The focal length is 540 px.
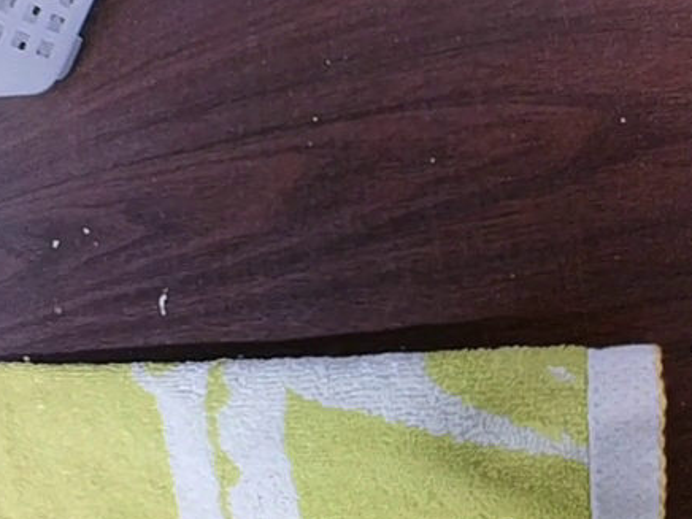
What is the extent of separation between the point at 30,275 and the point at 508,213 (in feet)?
0.627

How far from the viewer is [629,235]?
0.357 ft

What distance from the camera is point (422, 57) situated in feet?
0.433

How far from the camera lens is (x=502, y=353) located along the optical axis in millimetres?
111

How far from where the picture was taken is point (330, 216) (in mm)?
141

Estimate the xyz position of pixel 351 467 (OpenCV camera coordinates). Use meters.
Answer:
(0.001, 0.051, 0.125)

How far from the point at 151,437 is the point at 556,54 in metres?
0.159

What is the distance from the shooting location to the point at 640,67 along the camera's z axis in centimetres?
10.8

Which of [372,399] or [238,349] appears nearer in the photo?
[372,399]

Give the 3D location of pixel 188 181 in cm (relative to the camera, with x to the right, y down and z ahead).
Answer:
(-5.0, -2.4, 16.4)

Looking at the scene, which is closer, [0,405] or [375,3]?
[375,3]

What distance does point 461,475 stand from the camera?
11.0 centimetres

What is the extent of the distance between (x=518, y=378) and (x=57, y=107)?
0.204 m

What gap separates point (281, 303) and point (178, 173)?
0.056 metres

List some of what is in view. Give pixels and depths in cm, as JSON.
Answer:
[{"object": "green towel", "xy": [369, 484], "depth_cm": 12.4}]

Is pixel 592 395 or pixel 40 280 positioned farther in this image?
pixel 40 280

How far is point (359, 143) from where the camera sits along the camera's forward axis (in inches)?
5.46

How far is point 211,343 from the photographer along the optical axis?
15.8cm
